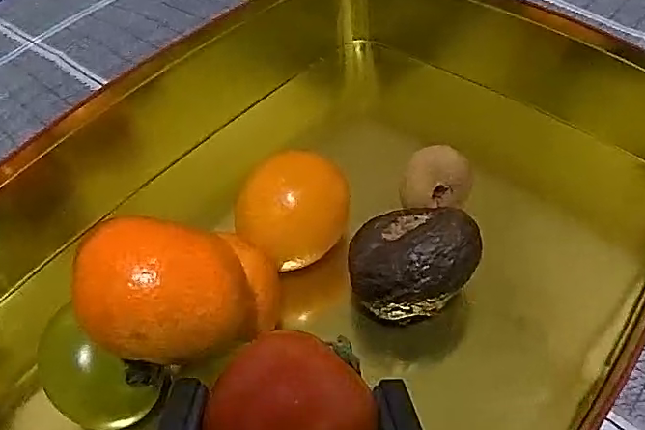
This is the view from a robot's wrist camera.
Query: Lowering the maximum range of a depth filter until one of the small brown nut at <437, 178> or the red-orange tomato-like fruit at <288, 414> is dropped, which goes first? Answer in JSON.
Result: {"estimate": "the small brown nut"}
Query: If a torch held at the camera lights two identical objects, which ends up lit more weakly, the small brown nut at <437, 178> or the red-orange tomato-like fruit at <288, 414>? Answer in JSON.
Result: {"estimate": "the small brown nut"}
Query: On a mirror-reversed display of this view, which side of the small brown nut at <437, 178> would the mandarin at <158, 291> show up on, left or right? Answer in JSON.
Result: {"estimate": "right"}
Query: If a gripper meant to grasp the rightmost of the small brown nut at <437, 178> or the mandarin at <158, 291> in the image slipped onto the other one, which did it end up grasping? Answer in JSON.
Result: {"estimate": "the mandarin"}
